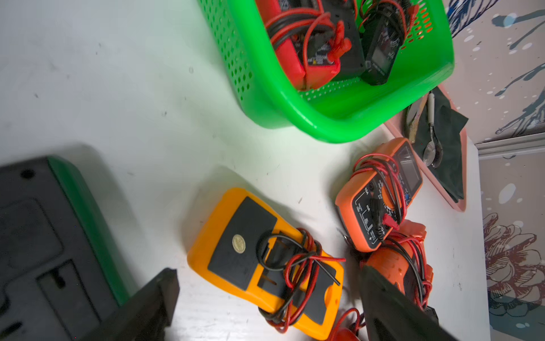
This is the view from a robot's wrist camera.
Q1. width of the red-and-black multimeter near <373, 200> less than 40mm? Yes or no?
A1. No.

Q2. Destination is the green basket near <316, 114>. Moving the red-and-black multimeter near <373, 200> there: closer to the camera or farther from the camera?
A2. Closer.

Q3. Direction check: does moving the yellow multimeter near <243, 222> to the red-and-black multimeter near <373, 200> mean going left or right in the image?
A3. Right.

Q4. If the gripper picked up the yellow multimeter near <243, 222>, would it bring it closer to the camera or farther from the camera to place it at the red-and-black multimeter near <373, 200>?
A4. Farther.

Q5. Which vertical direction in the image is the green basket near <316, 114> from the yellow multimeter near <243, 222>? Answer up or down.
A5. Up.

